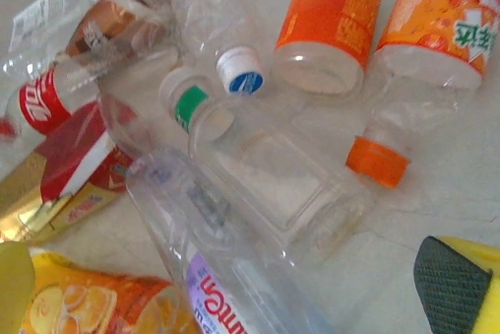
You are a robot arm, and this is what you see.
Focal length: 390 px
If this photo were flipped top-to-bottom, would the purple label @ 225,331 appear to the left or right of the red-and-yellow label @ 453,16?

left

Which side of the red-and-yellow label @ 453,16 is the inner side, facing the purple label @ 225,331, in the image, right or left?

left

